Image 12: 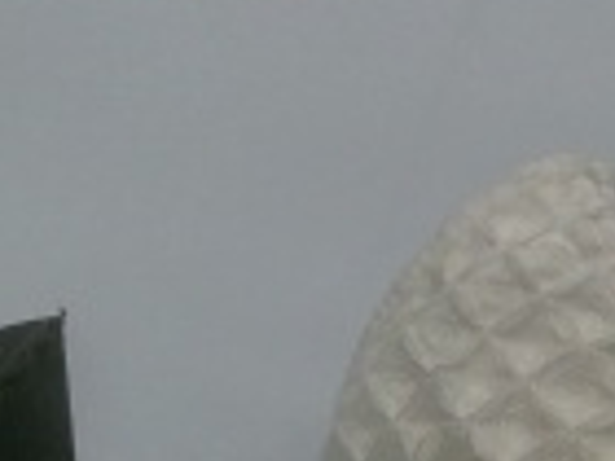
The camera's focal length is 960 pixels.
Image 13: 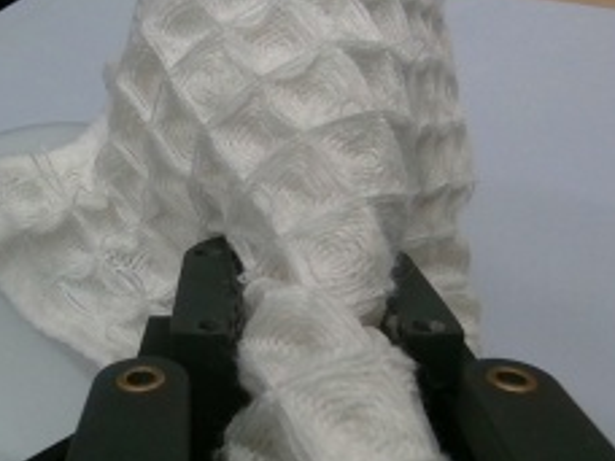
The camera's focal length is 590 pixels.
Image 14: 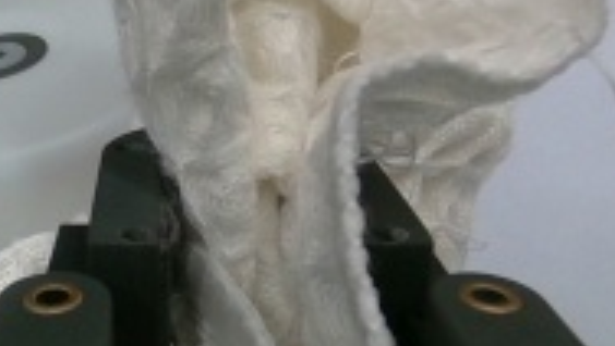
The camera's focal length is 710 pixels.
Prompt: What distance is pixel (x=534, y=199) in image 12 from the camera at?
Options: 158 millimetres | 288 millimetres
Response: 158 millimetres

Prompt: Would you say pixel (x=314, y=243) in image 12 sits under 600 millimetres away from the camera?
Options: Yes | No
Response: Yes

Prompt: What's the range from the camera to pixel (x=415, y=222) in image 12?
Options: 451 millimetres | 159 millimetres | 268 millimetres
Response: 268 millimetres

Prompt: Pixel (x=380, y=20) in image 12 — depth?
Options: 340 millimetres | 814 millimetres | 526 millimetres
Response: 340 millimetres

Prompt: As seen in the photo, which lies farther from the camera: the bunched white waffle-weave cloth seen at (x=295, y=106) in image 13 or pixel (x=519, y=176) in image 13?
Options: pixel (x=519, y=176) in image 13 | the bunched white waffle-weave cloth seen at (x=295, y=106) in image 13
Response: pixel (x=519, y=176) in image 13

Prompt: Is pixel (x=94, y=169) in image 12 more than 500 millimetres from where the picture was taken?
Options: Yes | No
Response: No

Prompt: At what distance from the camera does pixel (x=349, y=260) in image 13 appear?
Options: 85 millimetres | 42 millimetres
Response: 85 millimetres

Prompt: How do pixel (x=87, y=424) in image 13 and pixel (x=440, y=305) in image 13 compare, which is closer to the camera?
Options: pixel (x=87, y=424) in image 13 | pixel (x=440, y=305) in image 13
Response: pixel (x=87, y=424) in image 13

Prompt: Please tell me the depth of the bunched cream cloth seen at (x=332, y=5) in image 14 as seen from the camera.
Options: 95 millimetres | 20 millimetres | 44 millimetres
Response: 95 millimetres

